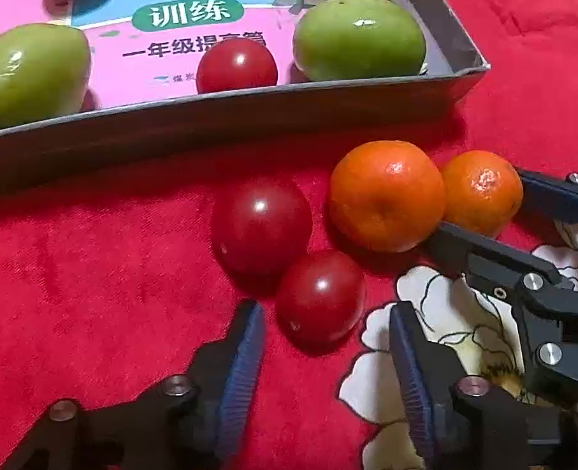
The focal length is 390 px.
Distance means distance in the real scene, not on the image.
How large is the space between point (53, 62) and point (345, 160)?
103 millimetres

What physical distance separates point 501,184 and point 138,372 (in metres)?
0.144

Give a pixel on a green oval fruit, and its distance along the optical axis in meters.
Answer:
(23, 76), 0.089 meters

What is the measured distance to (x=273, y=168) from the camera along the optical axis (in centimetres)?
14.1

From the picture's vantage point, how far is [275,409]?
0.119 meters

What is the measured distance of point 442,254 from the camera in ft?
0.472

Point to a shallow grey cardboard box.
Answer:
(186, 131)

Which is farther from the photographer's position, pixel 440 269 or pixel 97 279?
pixel 440 269

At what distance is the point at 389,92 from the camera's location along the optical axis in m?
0.133

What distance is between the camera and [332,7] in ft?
0.427

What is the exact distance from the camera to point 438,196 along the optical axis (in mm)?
127

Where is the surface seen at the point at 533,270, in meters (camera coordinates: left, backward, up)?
(-0.082, -0.114, -0.013)

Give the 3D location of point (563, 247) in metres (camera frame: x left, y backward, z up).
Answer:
(-0.133, -0.157, -0.008)

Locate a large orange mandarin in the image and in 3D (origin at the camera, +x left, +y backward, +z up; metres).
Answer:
[387, 194], at (-0.031, -0.122, 0.013)

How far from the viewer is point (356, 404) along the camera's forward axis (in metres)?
0.123

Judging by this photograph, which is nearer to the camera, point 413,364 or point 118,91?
point 413,364

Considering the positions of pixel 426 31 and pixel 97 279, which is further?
pixel 426 31

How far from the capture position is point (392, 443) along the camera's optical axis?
0.394 ft

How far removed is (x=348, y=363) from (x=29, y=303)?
10.8cm

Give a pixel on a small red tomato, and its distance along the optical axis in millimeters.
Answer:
(237, 65), 121 millimeters

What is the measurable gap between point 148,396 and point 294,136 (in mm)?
106
